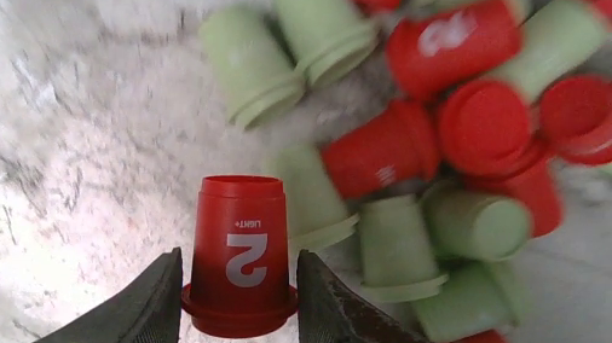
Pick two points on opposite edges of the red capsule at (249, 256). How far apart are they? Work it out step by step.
Real size: about 2.7 cm
Opposite edges: (194, 256), (287, 256)
Size in the image = 287 - 194 = 93 px
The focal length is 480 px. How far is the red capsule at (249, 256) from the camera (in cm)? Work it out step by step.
Distance = focal length * real size / size in the image = 480 * 2.7 / 93 = 13.9 cm
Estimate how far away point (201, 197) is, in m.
0.137
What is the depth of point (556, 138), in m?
0.183
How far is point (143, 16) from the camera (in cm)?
20.1
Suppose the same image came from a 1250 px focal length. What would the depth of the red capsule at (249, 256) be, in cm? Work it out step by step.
Distance = focal length * real size / size in the image = 1250 * 2.7 / 93 = 36.3 cm
